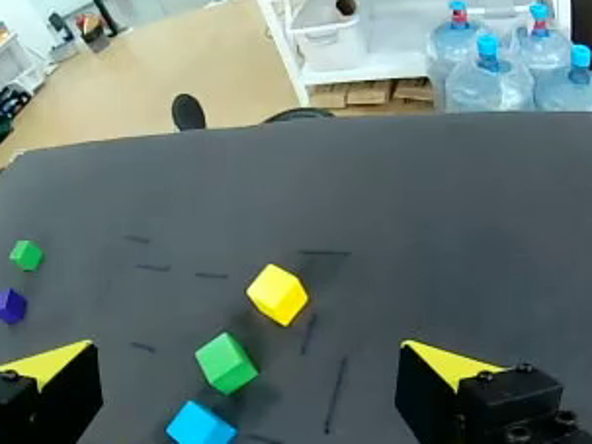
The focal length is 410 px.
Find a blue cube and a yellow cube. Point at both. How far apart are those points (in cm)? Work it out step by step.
Blue cube: pixel (200, 431), depth: about 24.3 cm
Yellow cube: pixel (278, 294), depth: about 29.7 cm
Difference in the image plane: about 10.1 cm
Depth difference = 29.7 - 24.3 = 5.4 cm
Straight-line distance = sqrt(difference in the image plane^2 + depth difference^2) = sqrt(10.1^2 + 5.4^2) = 11.5 cm
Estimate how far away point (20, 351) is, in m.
0.398
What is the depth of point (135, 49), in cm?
349.7
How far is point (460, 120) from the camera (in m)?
0.388
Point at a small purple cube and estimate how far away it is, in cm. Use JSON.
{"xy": [8, 304], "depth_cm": 42.2}
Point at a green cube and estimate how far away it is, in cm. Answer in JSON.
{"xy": [225, 364], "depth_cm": 27.4}
